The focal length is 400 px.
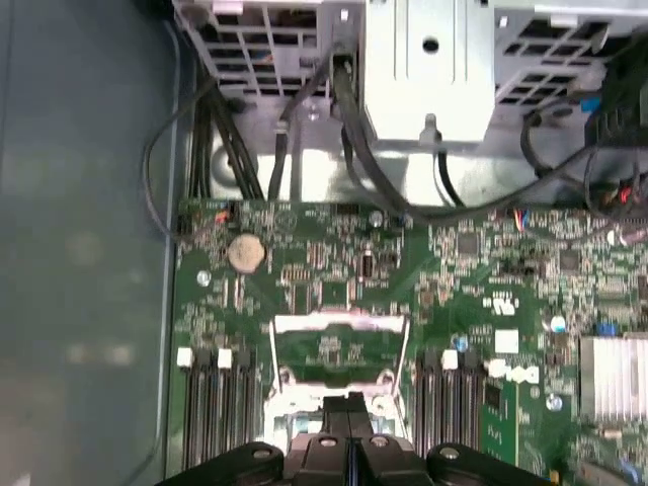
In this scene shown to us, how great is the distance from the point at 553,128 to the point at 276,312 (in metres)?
0.202

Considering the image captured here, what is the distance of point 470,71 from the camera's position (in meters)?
0.147

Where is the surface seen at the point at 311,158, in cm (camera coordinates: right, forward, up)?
(-0.6, 24.2, 5.3)

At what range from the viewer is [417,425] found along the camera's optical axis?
21.5 centimetres

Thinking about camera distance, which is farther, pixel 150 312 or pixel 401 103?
pixel 150 312

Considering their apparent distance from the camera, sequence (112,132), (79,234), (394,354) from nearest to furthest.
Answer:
1. (79,234)
2. (112,132)
3. (394,354)

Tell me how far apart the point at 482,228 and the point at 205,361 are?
166 millimetres

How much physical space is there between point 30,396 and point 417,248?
181 mm

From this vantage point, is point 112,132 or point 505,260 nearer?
point 112,132

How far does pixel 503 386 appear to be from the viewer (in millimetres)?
195

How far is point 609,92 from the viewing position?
0.578 feet

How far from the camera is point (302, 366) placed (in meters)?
0.219

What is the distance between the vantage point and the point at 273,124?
246 mm

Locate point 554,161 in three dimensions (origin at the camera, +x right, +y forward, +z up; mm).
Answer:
(142, 243, 52)

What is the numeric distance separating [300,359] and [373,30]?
16.1cm

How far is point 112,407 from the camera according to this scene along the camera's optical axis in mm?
161

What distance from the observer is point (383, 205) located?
0.210 m
